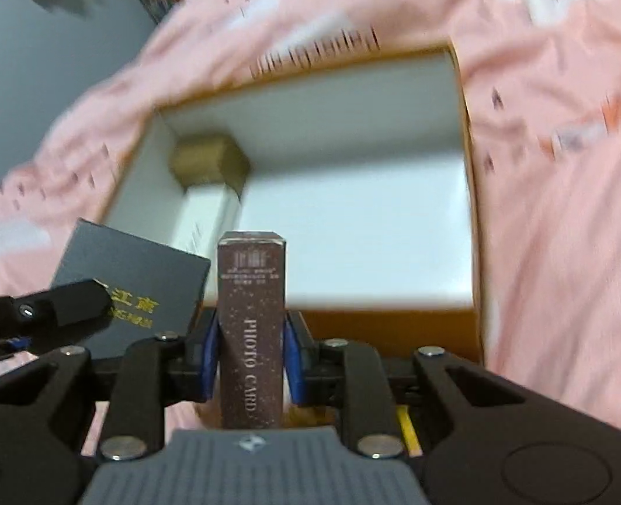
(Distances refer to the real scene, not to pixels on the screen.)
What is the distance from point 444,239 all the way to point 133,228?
27.2 centimetres

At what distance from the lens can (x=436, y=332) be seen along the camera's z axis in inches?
9.05

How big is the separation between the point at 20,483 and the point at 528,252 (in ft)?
0.934

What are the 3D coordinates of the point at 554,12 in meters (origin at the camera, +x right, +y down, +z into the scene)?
(0.312, -0.281, 0.420)

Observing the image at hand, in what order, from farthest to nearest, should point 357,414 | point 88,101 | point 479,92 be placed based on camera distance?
point 88,101, point 479,92, point 357,414

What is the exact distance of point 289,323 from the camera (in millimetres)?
128

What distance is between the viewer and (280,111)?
0.389 m

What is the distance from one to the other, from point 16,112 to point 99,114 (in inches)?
38.84

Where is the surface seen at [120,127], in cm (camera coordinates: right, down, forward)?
(-27.1, -17.9, 57.3)

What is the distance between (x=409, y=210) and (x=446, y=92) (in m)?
0.105

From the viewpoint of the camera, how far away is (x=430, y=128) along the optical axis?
37.9 cm

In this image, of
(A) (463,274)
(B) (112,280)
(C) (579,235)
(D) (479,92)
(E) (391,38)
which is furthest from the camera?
(E) (391,38)

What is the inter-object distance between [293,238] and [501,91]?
245 mm

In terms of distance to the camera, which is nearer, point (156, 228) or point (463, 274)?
point (463, 274)

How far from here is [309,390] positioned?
0.096 m

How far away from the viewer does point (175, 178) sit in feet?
1.415

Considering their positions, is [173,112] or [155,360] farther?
[173,112]

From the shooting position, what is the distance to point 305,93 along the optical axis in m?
0.366

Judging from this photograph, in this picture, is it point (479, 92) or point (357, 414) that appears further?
point (479, 92)

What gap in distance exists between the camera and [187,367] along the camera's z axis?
9.4cm

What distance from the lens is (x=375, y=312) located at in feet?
0.712

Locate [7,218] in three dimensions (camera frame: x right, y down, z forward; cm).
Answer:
(-45.0, -4.5, 54.5)

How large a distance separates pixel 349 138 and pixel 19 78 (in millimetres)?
1464
